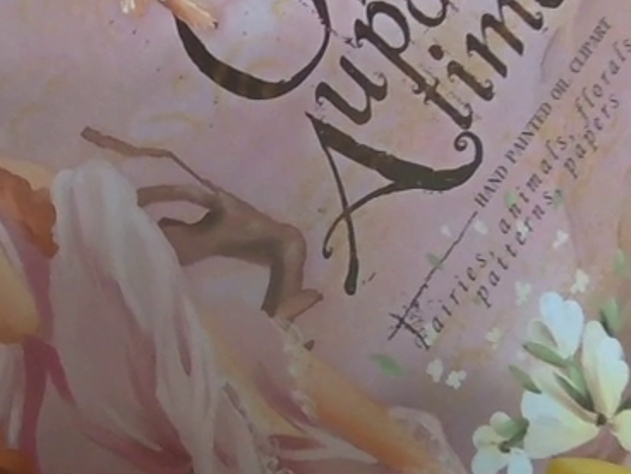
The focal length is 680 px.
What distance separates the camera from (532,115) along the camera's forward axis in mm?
116

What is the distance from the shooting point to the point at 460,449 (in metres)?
0.112

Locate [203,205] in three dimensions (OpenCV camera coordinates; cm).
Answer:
(-1.7, -0.5, 9.9)

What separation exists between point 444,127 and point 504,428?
0.050m

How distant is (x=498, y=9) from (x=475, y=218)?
1.37 inches

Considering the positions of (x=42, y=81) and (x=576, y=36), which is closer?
(x=42, y=81)

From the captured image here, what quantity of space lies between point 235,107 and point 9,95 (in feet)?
0.106

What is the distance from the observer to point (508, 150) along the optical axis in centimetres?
11.4

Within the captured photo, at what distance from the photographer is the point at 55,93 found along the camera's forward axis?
92 mm

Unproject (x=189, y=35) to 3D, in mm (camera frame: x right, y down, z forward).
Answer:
(-19, -30, 98)

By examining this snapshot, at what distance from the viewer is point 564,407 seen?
0.118 m

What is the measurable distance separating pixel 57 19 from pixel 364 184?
0.169 feet

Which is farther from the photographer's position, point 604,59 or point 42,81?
point 604,59

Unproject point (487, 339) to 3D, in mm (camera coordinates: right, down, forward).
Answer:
(28, 17, 113)

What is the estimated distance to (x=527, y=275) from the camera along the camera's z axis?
115 millimetres

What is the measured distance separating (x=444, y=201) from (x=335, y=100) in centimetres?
2.4

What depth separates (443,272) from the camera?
111 mm

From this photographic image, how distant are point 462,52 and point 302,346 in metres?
0.054

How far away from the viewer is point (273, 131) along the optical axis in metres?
0.103

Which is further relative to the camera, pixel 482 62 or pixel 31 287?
pixel 482 62

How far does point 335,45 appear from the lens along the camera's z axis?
0.347 feet
